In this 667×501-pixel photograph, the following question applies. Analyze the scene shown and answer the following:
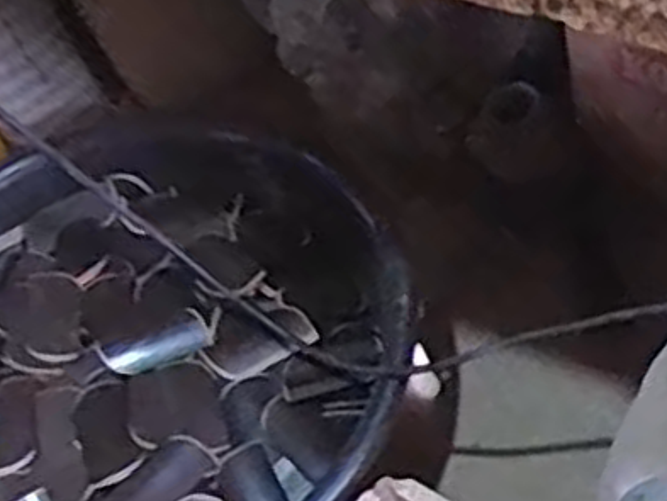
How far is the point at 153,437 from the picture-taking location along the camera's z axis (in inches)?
32.57

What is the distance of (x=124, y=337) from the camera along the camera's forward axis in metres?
0.877

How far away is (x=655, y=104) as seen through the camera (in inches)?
33.44

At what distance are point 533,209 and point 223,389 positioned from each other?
1.010 ft

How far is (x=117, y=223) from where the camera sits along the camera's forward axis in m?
0.967

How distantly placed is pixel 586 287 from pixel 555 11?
49.3cm

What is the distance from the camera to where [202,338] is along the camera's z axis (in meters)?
0.866

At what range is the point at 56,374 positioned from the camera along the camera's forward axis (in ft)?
2.873

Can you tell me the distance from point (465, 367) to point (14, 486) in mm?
343

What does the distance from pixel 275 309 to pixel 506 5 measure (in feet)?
1.548

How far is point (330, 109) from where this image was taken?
3.521 ft

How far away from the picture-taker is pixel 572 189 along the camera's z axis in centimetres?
92.5

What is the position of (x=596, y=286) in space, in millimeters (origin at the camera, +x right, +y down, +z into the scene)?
(221, 29, 911)

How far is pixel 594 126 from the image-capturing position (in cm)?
90.4

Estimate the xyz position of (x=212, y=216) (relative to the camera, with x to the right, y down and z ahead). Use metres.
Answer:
(-0.097, -0.027, 0.971)

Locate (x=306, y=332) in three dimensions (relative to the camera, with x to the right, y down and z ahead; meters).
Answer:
(-0.019, 0.065, 0.886)

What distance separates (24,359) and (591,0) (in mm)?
580

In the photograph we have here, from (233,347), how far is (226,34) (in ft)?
1.069
